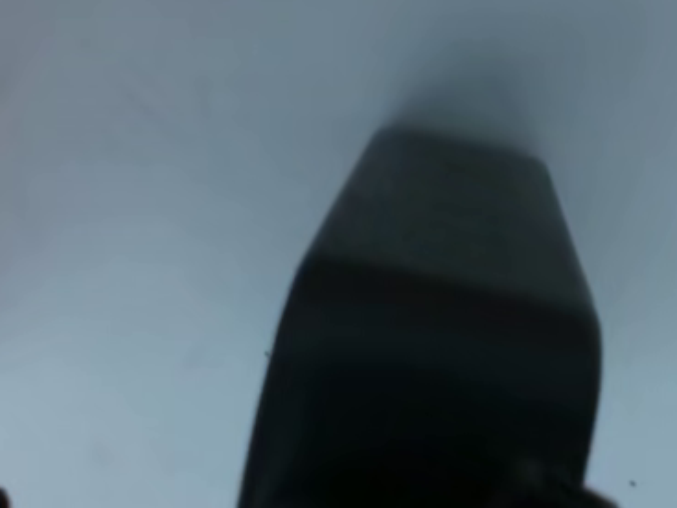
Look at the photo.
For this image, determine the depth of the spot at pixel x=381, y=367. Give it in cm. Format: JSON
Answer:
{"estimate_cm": 12.2}
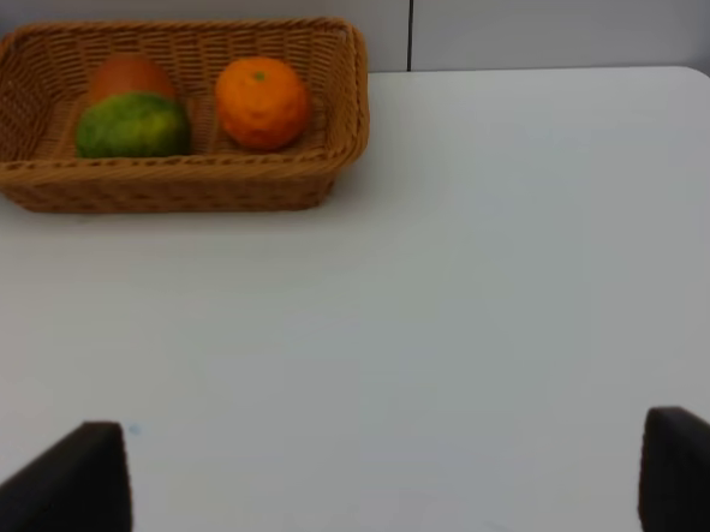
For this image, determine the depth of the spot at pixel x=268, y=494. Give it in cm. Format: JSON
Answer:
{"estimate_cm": 39.3}
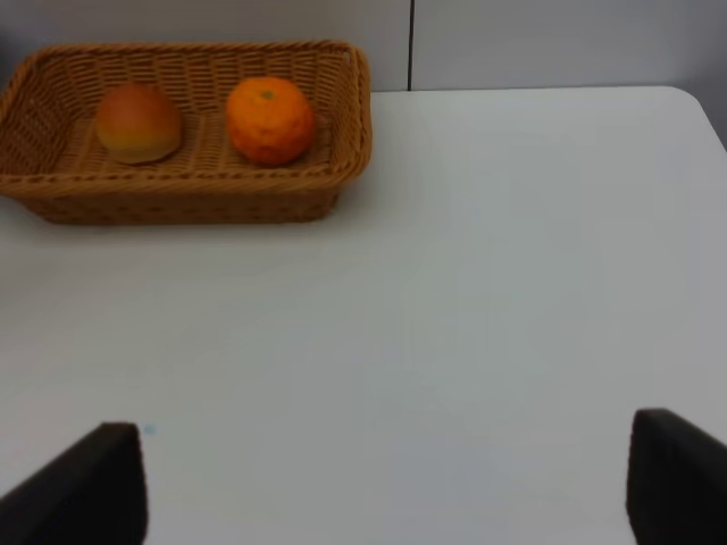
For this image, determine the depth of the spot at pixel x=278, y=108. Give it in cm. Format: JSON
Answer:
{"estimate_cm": 53.9}
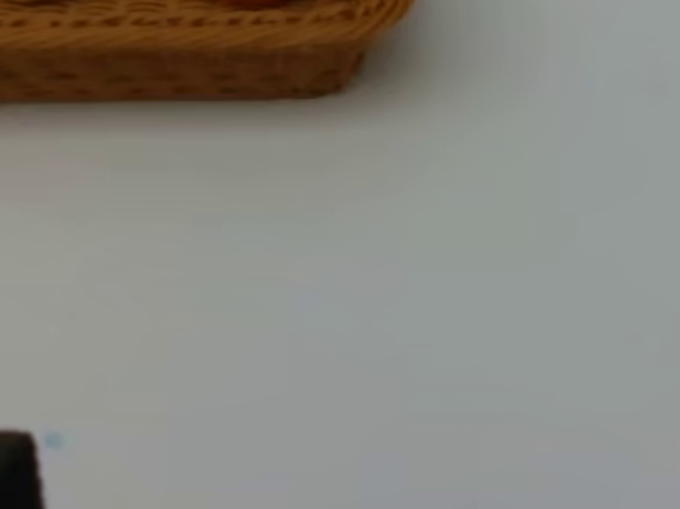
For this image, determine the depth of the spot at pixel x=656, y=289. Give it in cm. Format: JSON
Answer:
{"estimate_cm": 45.5}
